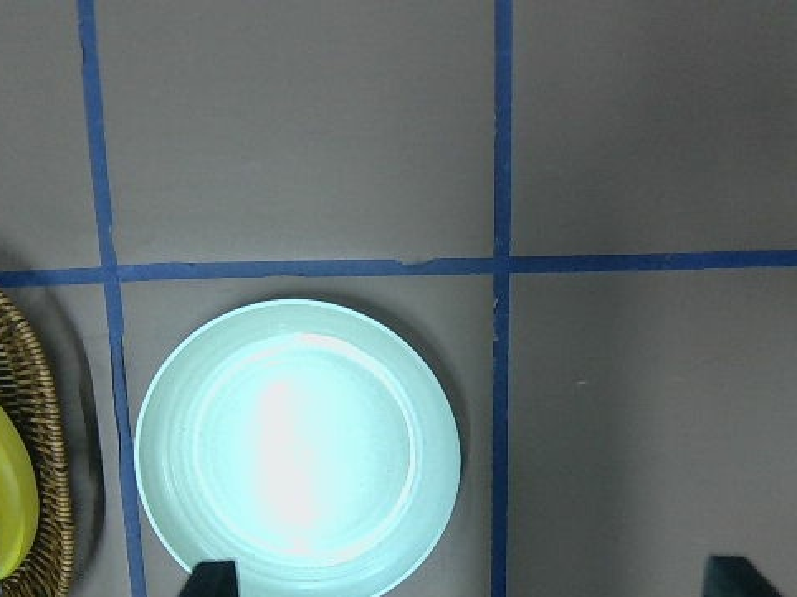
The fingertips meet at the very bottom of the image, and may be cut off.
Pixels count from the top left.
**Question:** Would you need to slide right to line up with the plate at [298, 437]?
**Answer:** nope

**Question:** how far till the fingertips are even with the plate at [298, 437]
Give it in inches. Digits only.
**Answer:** 12.5

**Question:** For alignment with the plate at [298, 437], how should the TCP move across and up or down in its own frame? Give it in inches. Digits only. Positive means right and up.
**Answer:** [-3.6, -2.2]

